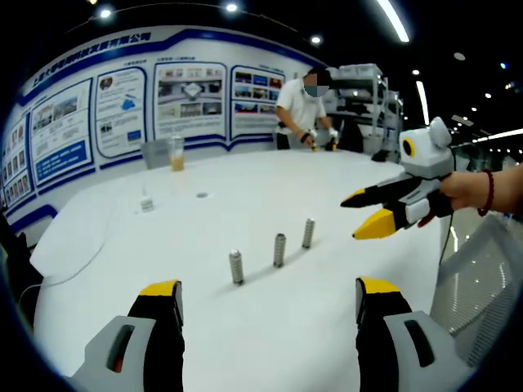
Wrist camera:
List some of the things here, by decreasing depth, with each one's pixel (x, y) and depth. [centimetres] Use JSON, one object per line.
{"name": "metal storage shelf", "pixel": [386, 118], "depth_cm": 236.1}
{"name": "gray mesh chair", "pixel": [155, 153], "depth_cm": 132.6}
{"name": "small clear bottle", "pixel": [176, 142], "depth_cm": 72.3}
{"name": "silver metal spring", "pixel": [310, 223], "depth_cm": 27.4}
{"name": "silver metal spring", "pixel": [280, 239], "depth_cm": 23.2}
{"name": "silver metal spring", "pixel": [234, 256], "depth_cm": 19.9}

